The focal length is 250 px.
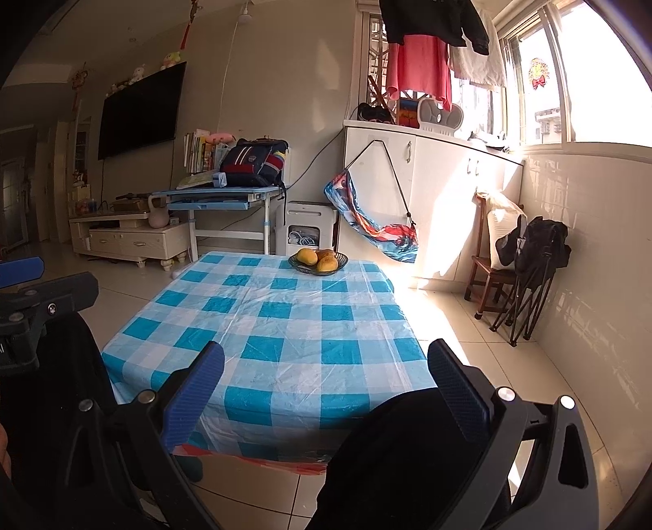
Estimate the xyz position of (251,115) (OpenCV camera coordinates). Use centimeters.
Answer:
(-53.3, -111.9, 146.0)

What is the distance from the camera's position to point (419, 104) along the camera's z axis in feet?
4.37

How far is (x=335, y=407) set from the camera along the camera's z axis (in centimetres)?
24.7

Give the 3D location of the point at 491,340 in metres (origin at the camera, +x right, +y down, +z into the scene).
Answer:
(0.845, 0.339, 1.050)

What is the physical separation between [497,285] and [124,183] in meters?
3.24

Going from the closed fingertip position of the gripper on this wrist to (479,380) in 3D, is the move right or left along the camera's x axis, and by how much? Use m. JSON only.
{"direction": "right", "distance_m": 0.054}

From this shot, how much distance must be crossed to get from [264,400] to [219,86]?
203.8 cm

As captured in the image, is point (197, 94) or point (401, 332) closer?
point (401, 332)

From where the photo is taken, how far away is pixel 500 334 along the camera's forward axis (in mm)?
1089

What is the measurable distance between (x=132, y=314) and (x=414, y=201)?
5.591 feet

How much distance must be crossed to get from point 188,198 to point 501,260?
182.4cm

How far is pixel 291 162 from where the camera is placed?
157.5cm

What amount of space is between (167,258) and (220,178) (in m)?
0.76

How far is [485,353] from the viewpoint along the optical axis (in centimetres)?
95.9

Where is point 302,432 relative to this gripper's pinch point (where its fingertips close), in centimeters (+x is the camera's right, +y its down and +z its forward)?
(-2.9, 14.7, 11.8)

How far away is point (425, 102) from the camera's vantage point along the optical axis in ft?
4.30

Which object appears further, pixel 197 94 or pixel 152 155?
pixel 152 155

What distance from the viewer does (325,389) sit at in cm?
26.9

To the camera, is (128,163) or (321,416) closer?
(321,416)

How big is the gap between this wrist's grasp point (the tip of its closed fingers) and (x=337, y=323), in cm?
28.3

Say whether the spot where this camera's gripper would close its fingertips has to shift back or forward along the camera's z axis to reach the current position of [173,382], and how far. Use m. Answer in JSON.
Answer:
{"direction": "back", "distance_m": 0.057}

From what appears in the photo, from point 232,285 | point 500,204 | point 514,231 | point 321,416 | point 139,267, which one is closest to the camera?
point 321,416

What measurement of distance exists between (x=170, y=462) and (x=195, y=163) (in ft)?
6.01

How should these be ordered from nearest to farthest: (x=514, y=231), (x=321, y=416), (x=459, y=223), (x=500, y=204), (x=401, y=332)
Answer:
(x=321, y=416) → (x=401, y=332) → (x=514, y=231) → (x=500, y=204) → (x=459, y=223)

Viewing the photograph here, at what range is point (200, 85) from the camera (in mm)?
1352

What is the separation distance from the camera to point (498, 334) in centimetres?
109.5

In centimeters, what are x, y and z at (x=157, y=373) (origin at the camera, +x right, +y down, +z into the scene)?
(-21.7, 12.8, 25.0)
